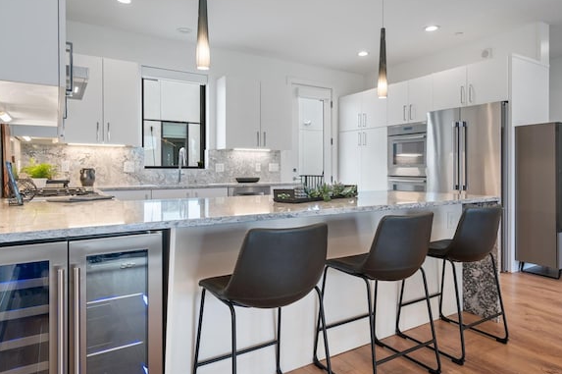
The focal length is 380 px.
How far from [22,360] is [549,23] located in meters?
5.43

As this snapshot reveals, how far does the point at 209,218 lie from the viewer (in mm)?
1553

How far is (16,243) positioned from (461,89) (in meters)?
4.47

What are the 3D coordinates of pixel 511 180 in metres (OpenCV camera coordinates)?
(2.50, -0.07, 4.03)

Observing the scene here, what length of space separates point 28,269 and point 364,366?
1740mm

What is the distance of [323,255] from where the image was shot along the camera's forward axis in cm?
162

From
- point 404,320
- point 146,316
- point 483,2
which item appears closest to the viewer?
point 146,316

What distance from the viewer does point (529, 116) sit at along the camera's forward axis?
4.10m

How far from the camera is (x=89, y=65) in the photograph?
398 centimetres

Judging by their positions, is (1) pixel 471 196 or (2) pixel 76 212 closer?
(2) pixel 76 212

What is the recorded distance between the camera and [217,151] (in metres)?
5.14

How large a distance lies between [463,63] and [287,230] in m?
4.57

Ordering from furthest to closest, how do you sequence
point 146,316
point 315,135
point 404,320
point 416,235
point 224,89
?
point 315,135 > point 224,89 > point 404,320 > point 416,235 > point 146,316

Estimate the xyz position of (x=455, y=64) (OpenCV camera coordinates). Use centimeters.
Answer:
(237, -166, 502)

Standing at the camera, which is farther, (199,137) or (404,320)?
(199,137)

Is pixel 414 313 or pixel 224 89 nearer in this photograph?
pixel 414 313

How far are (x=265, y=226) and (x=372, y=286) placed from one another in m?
0.94

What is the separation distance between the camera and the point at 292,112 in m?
5.80

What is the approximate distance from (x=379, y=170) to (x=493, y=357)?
3.50 metres

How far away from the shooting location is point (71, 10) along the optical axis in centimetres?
388

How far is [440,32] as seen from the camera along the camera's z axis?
14.7ft

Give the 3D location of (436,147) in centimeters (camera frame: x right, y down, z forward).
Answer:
(190, -48, 452)

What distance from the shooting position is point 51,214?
5.48ft
